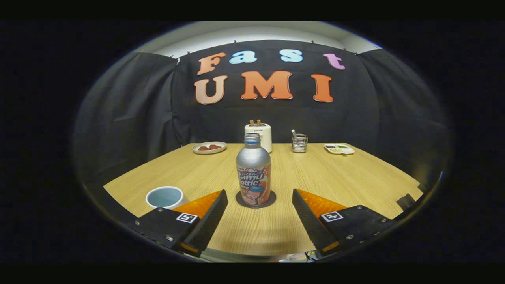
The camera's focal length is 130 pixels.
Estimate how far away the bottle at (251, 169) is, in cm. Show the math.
Actual span ≈ 6.7 cm
Endpoints: (236, 169), (270, 169)
Span in the image = 270 − 236 = 34 px
Depth = focal length × actual span ÷ span in the image = 130 × 6.7 ÷ 34 = 25.6 cm
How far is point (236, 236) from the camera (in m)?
0.164
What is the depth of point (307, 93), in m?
0.811
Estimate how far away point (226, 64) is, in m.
0.844
